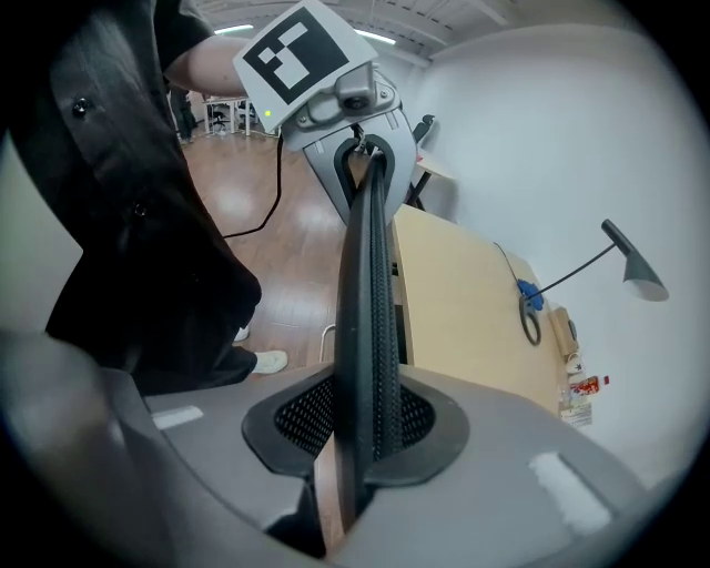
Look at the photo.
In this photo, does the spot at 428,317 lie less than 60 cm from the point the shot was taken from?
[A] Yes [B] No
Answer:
[A] Yes
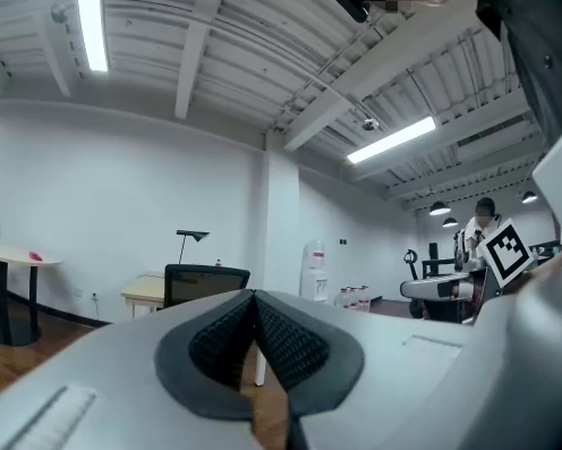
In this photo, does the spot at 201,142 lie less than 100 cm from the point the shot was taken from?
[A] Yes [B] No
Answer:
[B] No
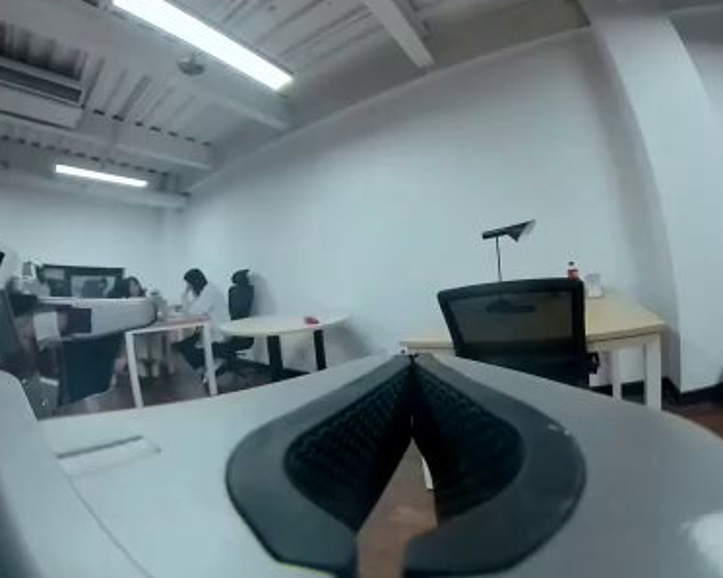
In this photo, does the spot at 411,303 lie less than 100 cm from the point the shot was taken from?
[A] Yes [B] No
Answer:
[B] No
